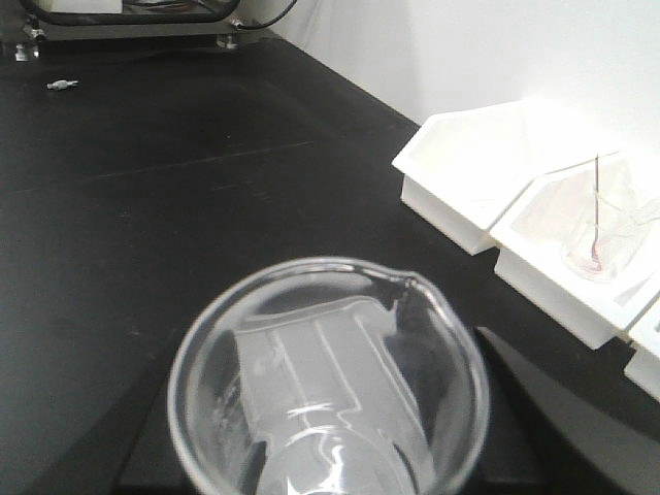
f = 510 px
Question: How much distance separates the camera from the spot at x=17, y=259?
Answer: Roughly 19.0 in from the viewpoint.

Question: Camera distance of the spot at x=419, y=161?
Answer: The depth is 25.6 in.

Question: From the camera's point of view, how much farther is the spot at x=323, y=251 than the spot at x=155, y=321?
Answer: 4.7 in behind.

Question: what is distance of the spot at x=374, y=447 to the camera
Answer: Close to 4.5 in.

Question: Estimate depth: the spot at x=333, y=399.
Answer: The spot at x=333, y=399 sits about 4.7 in away.

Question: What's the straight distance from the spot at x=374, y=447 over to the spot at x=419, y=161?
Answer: roughly 22.2 in

